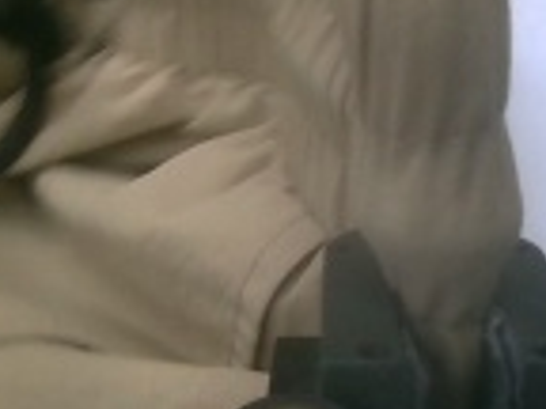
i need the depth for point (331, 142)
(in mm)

147 mm or so.

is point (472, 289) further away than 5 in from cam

No.

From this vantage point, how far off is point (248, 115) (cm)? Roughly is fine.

Point (248, 115) sits about 18 cm away.

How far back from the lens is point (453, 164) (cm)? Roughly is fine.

Point (453, 164) sits about 10 cm away.

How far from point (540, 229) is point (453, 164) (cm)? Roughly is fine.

Straight line: 13 cm.

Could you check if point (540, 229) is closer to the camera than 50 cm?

Yes.

